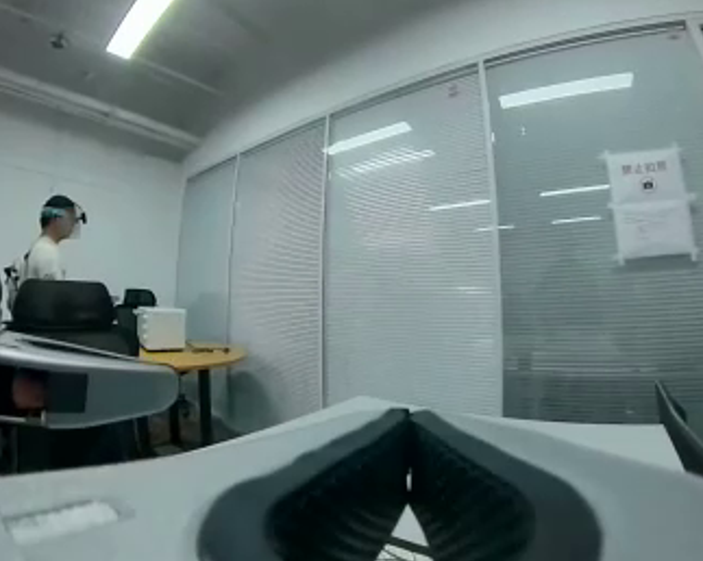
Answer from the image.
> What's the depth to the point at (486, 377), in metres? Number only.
1.47
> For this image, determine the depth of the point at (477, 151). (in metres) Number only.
1.54
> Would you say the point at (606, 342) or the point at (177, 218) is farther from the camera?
point at (177, 218)
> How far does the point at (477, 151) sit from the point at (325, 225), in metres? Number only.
1.07
